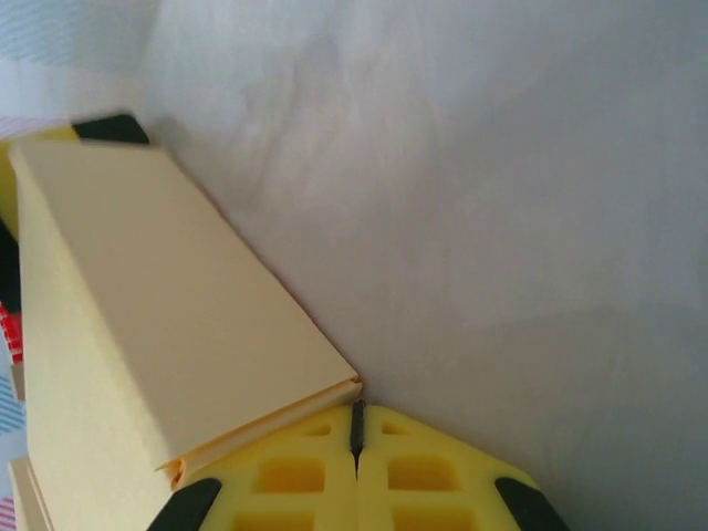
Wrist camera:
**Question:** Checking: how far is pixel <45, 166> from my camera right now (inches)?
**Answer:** 4.4 inches

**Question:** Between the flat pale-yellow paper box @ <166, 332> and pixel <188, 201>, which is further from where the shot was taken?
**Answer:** pixel <188, 201>

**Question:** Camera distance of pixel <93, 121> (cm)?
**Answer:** 15.1 centimetres

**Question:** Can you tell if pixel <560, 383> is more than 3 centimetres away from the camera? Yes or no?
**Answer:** yes

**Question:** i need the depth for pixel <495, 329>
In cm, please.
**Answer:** 7.0 centimetres

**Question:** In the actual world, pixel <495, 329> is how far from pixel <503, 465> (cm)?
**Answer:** 2.0 centimetres

